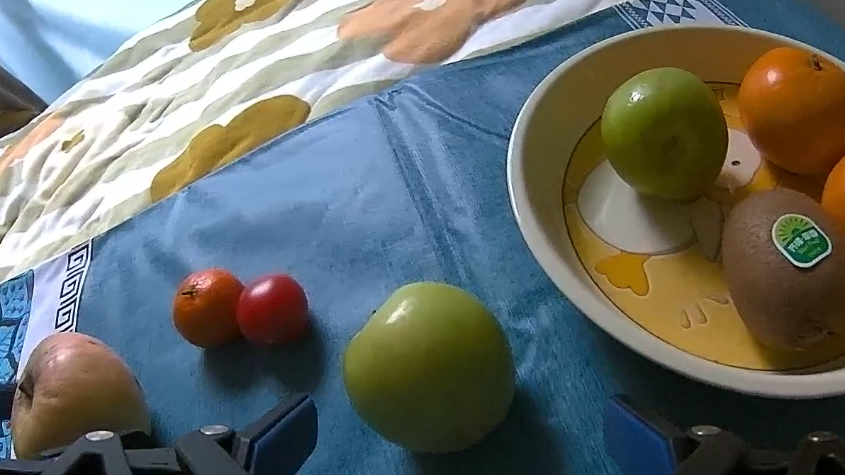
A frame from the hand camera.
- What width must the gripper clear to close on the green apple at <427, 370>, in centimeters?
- Something like 5.2 centimeters.
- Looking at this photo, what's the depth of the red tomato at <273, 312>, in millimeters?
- 206 millimeters.
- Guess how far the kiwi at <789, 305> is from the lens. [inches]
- It's about 5.6 inches away.
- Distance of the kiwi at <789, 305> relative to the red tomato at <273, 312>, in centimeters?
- About 19.0 centimeters apart.
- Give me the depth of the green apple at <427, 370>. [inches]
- I'd say 5.9 inches.
